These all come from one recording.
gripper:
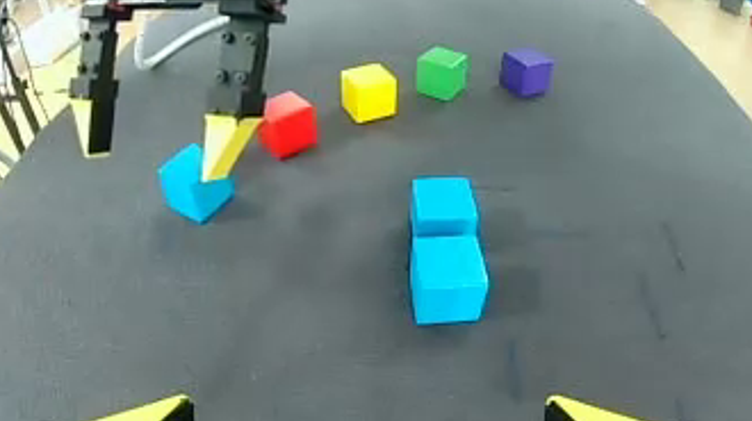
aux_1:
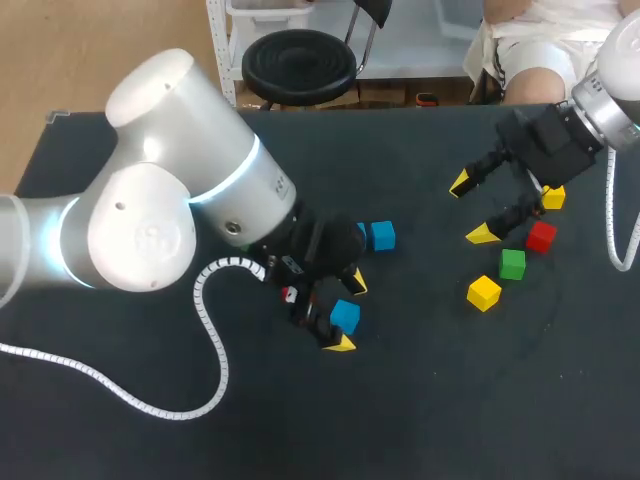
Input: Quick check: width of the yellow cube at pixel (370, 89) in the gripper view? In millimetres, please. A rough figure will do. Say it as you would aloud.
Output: forty-one millimetres
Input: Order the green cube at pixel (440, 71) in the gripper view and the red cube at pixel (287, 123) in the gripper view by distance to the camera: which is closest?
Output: the red cube
